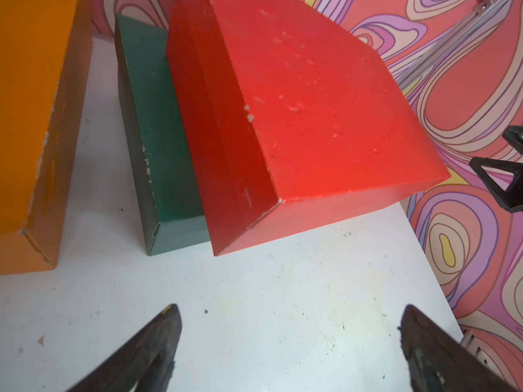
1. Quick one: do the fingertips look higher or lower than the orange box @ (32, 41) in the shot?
The fingertips are lower in the shot.
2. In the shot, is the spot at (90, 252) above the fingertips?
Yes.
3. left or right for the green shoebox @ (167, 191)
Pretty sure it's left.
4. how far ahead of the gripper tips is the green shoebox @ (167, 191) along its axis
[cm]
12 cm ahead.
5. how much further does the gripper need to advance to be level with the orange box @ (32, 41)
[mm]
164 mm more.
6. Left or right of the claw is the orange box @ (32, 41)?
It's left for the orange box @ (32, 41).
